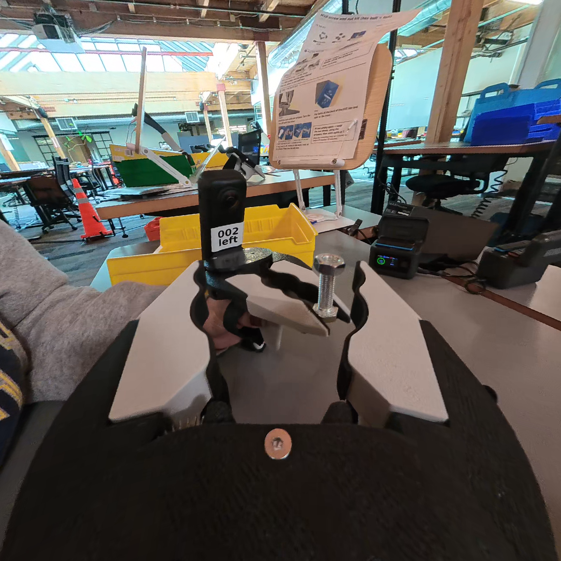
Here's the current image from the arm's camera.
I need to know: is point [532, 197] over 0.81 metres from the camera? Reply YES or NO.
YES
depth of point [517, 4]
3.34 metres
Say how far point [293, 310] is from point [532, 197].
1.62 metres
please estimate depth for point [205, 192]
0.21 metres
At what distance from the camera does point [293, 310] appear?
0.16 metres
